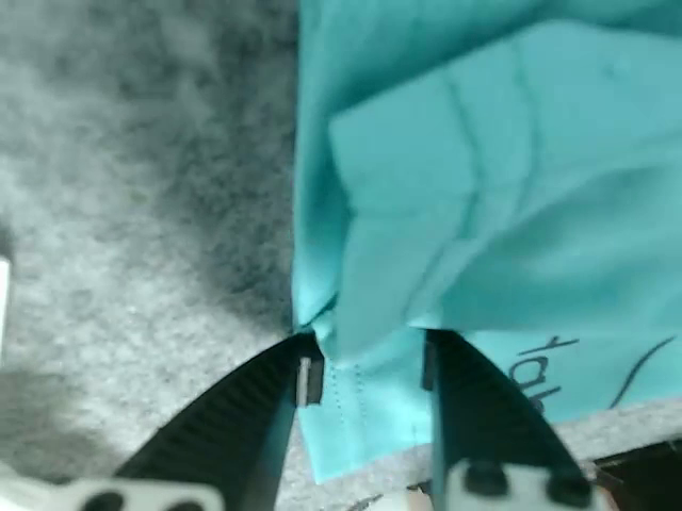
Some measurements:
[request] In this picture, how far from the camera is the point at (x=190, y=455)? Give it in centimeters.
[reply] approximately 8.5cm
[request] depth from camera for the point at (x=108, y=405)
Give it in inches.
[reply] approximately 5.3in
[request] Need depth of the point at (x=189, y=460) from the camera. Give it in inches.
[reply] approximately 3.3in
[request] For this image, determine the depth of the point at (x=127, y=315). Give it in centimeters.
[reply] approximately 10.8cm
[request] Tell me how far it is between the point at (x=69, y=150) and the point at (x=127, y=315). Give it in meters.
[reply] approximately 0.044m
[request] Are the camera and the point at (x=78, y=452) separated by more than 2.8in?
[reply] yes
